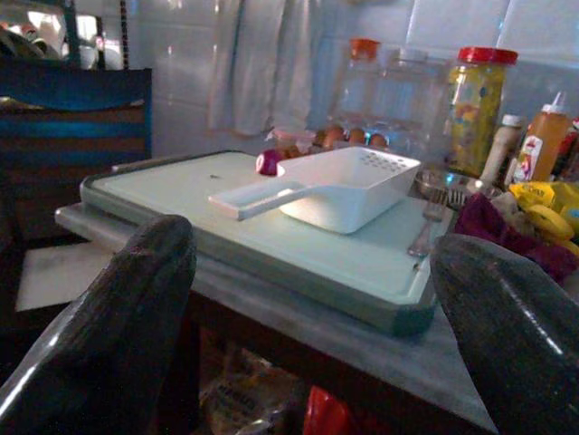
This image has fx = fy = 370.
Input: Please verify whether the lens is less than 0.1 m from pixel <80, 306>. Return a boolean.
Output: true
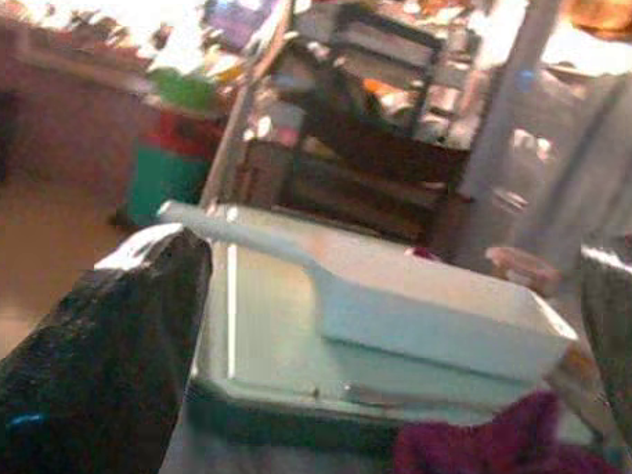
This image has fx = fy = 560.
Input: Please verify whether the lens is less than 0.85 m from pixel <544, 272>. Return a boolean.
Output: true
